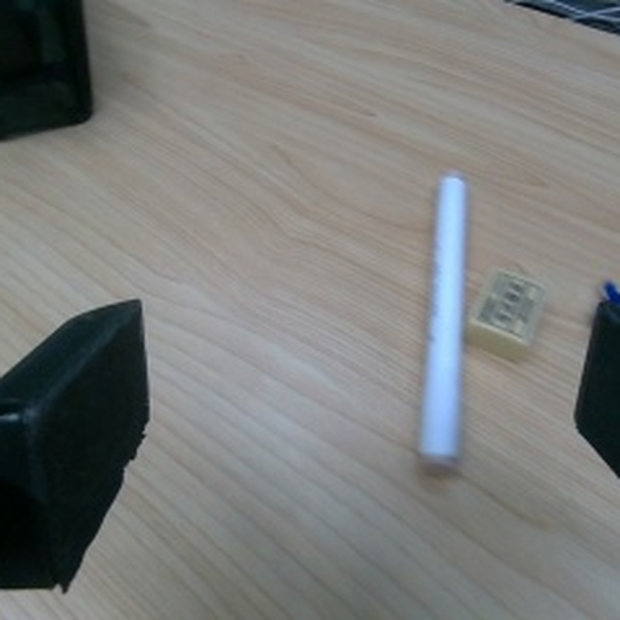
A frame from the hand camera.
**Question:** What's the grasp width for the small pale eraser in mm? No need to be exact. Tell me briefly.
**Answer:** In reality, the small pale eraser is 23 mm wide.

**Question:** i need the depth for the small pale eraser
In mm, please. No need to be exact. Answer in a sentence.
**Answer:** From the lens, the small pale eraser is about 203 mm away.

**Question:** What depth would a depth sensor at the camera report for the white pen in mm? No need to be exact. Answer in a sentence.
**Answer:** From the viewpoint of this photo, the white pen is 181 mm away.

